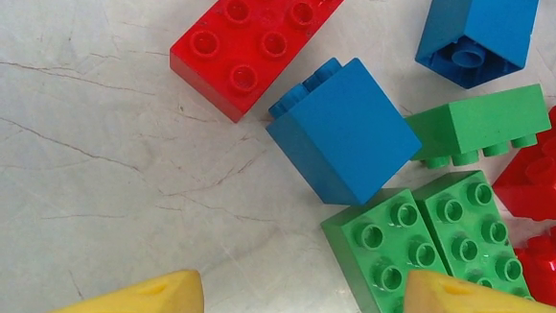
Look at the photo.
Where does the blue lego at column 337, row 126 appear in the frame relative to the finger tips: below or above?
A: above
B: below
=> A
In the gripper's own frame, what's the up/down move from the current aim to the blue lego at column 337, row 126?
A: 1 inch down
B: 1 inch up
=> B
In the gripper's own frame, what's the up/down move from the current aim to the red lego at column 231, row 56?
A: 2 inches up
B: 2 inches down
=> A
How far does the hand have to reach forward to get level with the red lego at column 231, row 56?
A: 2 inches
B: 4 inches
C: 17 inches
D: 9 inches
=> A
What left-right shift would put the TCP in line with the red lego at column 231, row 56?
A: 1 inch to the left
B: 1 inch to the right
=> A
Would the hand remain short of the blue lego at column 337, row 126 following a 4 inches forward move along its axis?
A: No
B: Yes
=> A
